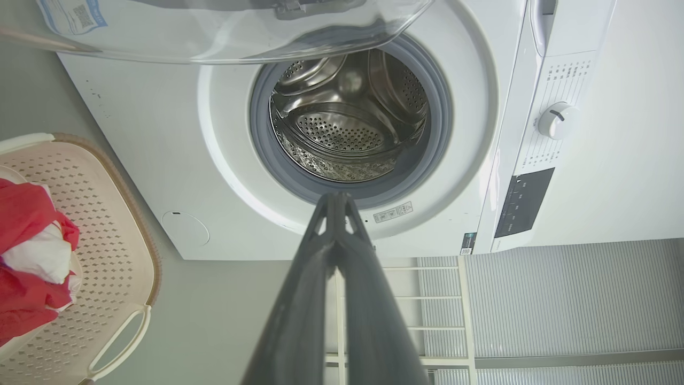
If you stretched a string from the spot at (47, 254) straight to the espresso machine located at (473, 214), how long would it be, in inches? This photo doesn't show any espresso machine.
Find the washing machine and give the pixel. (161, 134)
